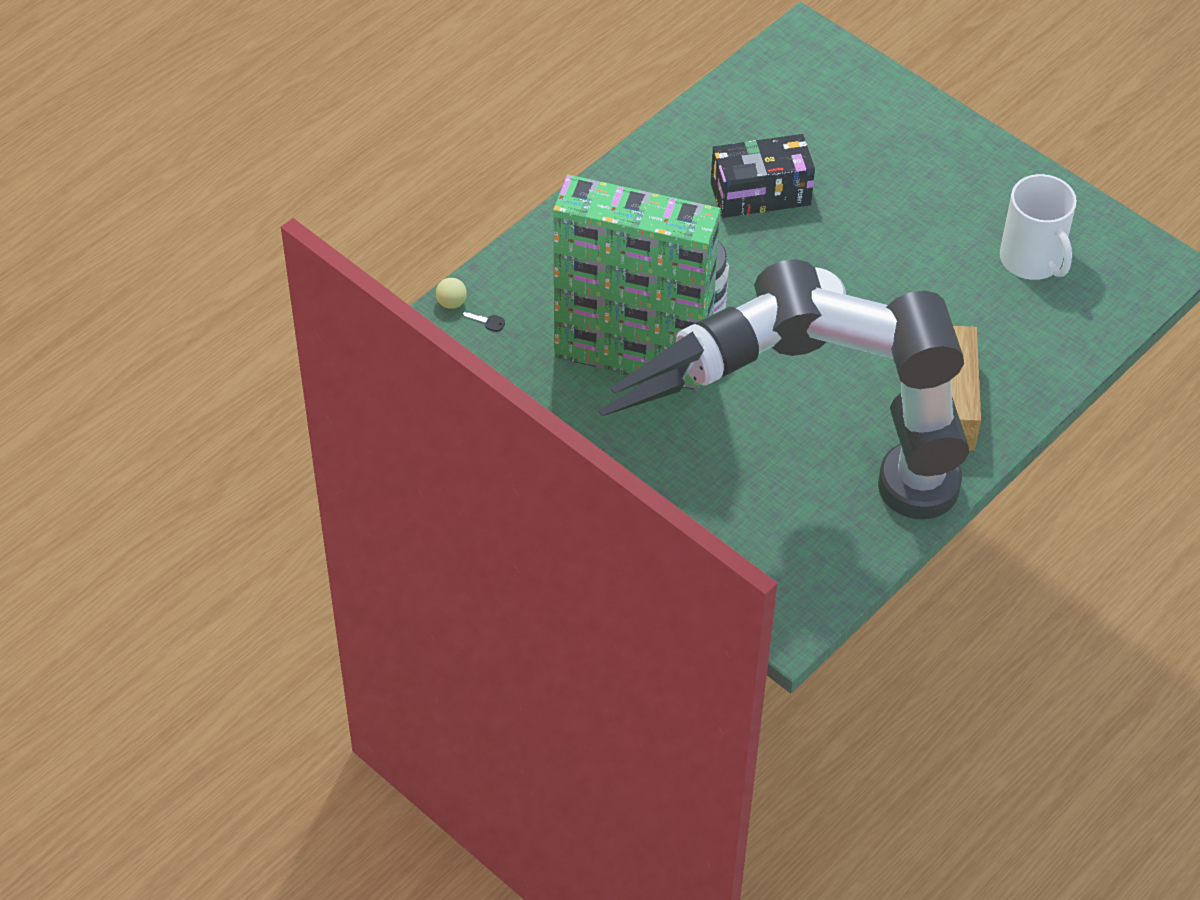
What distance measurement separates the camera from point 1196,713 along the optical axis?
402.1 cm

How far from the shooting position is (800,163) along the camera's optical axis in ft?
10.987

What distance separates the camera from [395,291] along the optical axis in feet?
14.852

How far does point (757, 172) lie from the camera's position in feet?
10.953

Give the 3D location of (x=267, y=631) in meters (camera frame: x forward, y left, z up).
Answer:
(4.096, 0.536, -0.293)

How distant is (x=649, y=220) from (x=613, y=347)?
236 mm

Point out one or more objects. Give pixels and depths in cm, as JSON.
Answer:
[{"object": "box", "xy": [629, 273], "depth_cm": 306.9}, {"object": "ball", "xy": [451, 293], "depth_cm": 325.8}]

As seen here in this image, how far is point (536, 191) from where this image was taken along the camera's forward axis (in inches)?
184.01

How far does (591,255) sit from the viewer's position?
306.3cm

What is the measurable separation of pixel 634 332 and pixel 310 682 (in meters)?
1.141

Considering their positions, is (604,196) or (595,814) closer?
(604,196)

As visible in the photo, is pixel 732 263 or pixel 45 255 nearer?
pixel 732 263

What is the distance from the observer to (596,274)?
10.131ft

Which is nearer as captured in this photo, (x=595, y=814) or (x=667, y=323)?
(x=667, y=323)

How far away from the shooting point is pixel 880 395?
321.0cm

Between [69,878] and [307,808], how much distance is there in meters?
0.370

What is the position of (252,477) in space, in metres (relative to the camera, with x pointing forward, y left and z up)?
(4.279, 0.585, -0.046)

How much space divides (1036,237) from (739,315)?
21.78 inches
